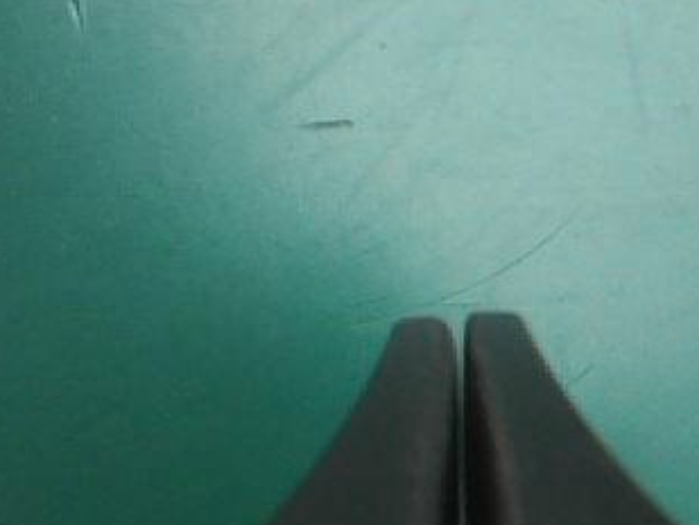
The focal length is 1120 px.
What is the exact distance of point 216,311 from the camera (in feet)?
0.654

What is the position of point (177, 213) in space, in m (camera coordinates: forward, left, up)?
(0.199, 0.030, 0.009)

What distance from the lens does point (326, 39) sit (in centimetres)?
20.1

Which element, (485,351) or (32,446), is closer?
(485,351)

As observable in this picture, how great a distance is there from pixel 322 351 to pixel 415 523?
0.394 feet

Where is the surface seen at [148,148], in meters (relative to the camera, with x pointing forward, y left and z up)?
(0.199, 0.035, 0.020)

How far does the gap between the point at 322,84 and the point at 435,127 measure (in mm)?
22

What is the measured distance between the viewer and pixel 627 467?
205 millimetres

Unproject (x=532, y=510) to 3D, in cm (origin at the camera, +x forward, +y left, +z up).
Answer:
(8.2, -1.3, -1.7)

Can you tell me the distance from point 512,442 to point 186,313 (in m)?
0.116

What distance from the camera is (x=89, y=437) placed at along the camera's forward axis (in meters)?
0.198

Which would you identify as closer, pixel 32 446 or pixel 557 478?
pixel 557 478

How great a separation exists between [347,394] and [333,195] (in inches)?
1.37

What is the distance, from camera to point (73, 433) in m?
0.198

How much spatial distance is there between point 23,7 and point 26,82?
13 mm

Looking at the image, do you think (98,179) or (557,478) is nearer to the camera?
(557,478)

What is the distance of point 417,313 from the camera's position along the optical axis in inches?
7.95

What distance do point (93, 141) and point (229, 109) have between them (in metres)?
0.024

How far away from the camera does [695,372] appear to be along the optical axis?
8.07 inches

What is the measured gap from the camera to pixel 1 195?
0.646ft

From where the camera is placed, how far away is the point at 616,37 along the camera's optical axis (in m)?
0.204
